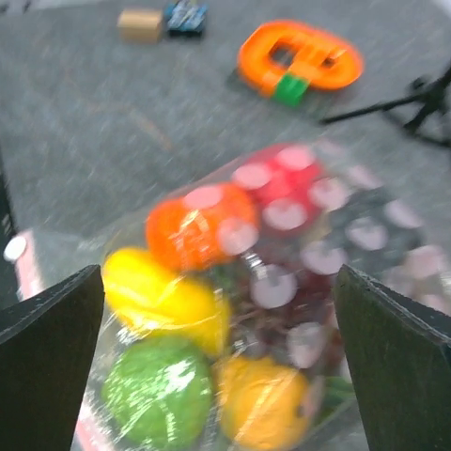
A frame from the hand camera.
Compute the lateral displacement of the food at (159, 384) from the center of the fingertips. Report lengths in centimetres. Reply in plain English.
=> Looks like 4 centimetres to the left.
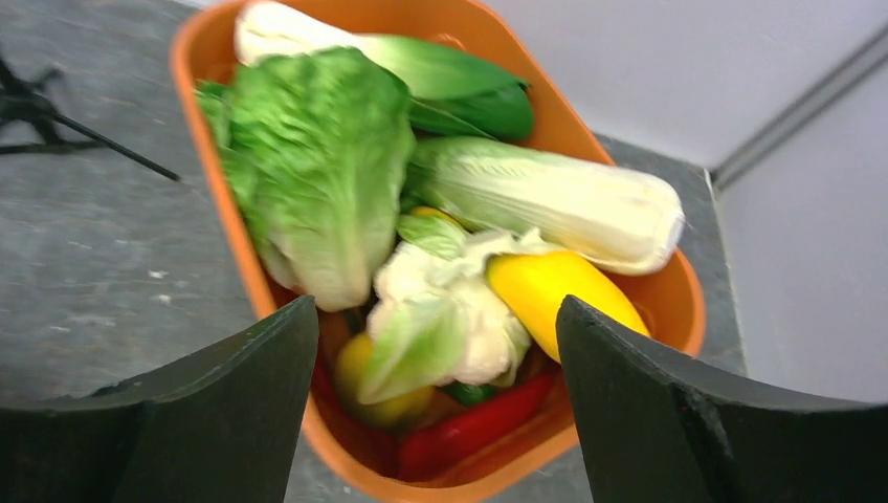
Compute the lateral displacement of the yellow mango at (531, 280) from the center of the fingertips. Report lengths in centimetres. Reply in plain English.
=> Looks like 6 centimetres to the right.
